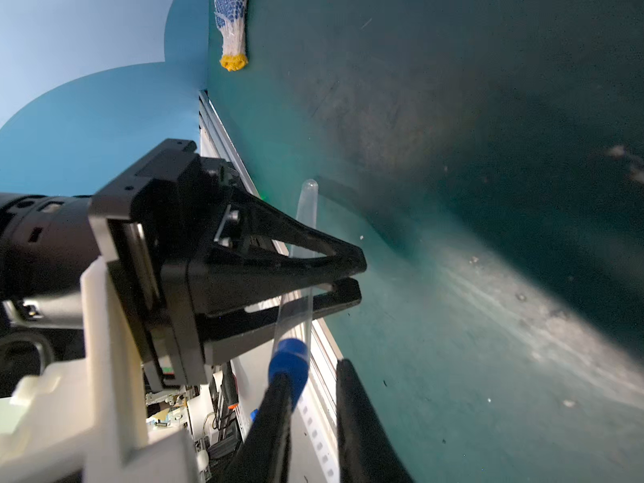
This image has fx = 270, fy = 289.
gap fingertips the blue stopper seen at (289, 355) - 1.1 centimeters
